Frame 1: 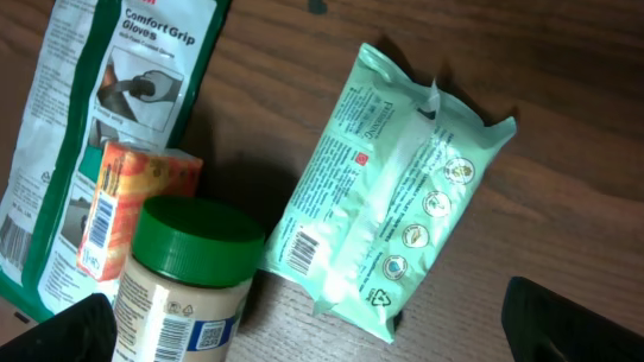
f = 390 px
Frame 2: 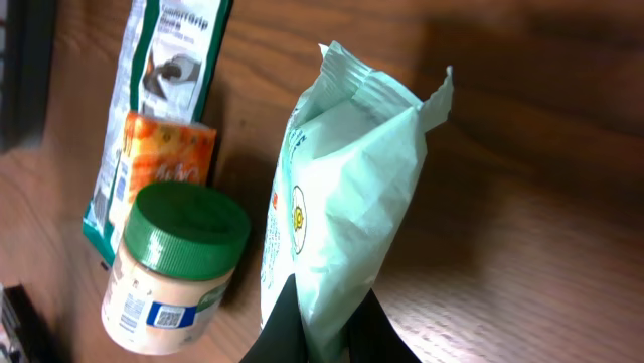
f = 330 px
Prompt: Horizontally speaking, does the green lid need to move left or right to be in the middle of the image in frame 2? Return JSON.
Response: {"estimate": "right"}

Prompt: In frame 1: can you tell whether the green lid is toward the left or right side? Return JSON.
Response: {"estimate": "left"}

